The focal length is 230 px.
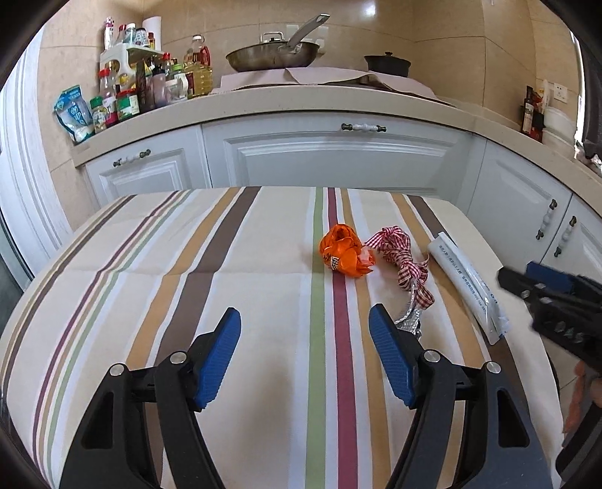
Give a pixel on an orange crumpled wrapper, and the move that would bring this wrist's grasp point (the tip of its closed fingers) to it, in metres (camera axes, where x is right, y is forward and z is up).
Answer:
(344,256), offset (0.037, 0.077, 0.032)

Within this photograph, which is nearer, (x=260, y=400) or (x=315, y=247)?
(x=260, y=400)

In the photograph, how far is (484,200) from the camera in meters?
0.57

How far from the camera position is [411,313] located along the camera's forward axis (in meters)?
0.17

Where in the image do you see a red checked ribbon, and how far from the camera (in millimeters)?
[405,263], 205 millimeters

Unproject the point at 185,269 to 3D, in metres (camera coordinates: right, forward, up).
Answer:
(-0.132, 0.232, -0.018)

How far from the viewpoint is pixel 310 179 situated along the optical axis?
58.4 cm

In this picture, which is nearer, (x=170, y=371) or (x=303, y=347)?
(x=170, y=371)

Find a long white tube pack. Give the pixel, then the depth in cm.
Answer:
(468,286), 18.5 cm

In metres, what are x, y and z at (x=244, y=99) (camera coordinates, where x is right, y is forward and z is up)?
(-0.132, 0.412, 0.336)

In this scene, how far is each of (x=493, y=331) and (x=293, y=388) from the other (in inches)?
7.42

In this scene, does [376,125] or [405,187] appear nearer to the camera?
[376,125]

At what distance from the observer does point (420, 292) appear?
17.3 cm

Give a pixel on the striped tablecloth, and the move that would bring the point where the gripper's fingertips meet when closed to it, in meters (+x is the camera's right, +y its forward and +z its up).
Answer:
[226,271], offset (-0.081, 0.099, 0.016)

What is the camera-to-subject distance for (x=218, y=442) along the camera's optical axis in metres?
0.10

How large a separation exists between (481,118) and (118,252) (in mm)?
940

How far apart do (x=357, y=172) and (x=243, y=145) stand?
30.7 cm

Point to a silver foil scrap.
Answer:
[408,320]

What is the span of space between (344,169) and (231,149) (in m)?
0.30

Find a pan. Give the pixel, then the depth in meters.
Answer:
[275, 56], 0.498 meters

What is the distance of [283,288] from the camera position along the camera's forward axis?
0.694 feet

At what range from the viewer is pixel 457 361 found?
14.3 cm

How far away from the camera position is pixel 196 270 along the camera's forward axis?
0.23 m
